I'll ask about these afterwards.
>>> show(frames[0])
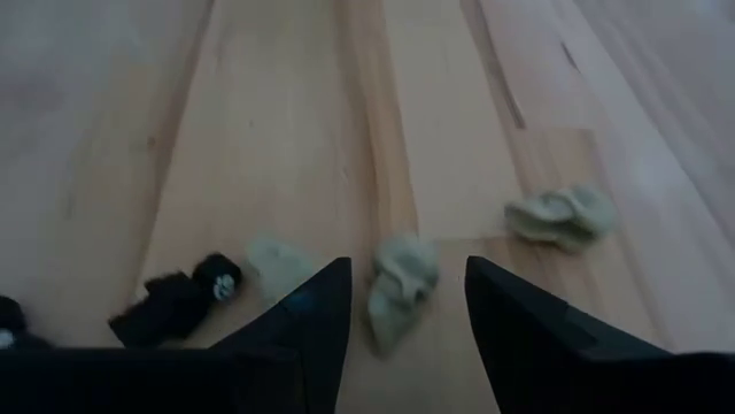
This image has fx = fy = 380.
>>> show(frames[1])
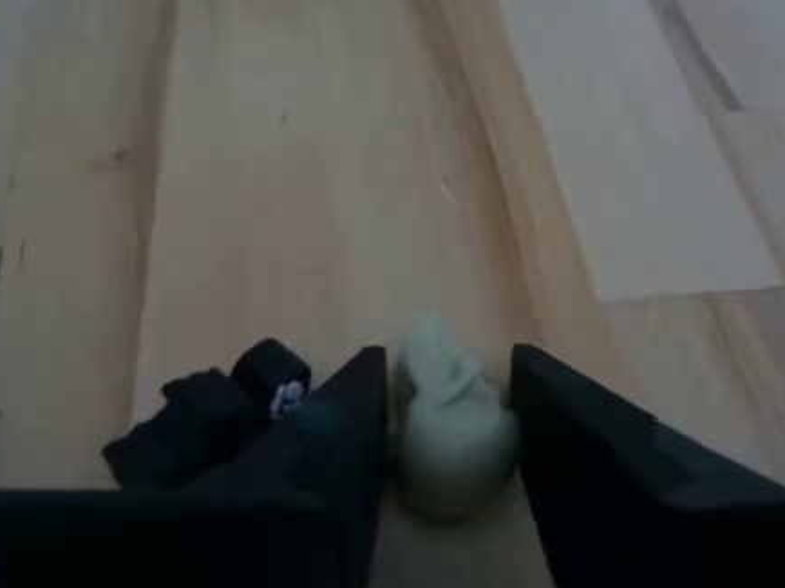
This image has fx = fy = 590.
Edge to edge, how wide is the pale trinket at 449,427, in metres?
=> 0.020
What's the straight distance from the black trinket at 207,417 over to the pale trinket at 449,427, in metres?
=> 0.039
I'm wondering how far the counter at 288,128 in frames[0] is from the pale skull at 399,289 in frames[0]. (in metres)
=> 0.088
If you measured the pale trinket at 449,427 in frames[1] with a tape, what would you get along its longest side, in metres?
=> 0.031
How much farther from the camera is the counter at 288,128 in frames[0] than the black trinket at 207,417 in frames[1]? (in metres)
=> 0.064
